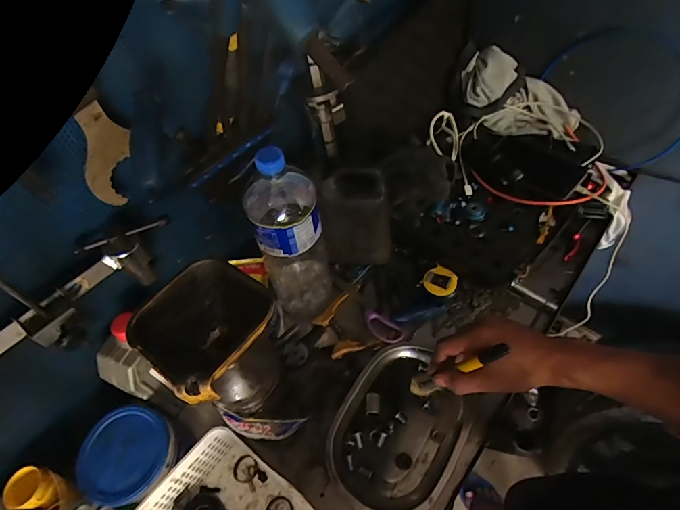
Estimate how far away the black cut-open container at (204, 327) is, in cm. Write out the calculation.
Endpoints: (127, 343), (274, 343)
Real span ≈ 11.9 cm
Span in the image = 274 - 127 = 147 px
Focal length ≈ 400 px
Depth = focal length × real span / span in the image = 400 × 11.9 / 147 = 32.4 cm
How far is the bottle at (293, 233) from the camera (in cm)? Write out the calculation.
Endpoints: (261, 148), (321, 314)
Real span ≈ 23.9 cm
Span in the image = √((321 - 261)² + (314 - 148)²) = 177 px
Depth = focal length × real span / span in the image = 400 × 23.9 / 177 = 54.0 cm
